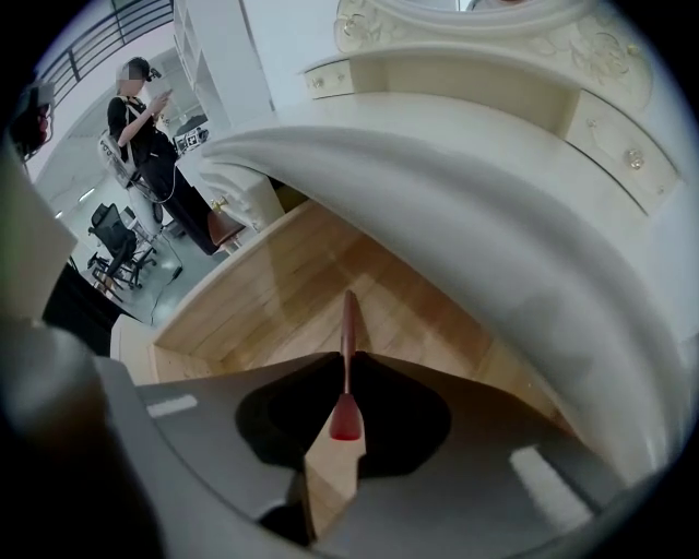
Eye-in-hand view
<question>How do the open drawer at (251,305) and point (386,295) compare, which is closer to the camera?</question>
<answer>the open drawer at (251,305)</answer>
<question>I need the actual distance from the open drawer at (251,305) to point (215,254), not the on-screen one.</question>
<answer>around 1590 mm</answer>
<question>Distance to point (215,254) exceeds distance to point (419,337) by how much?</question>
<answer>around 1121 mm</answer>
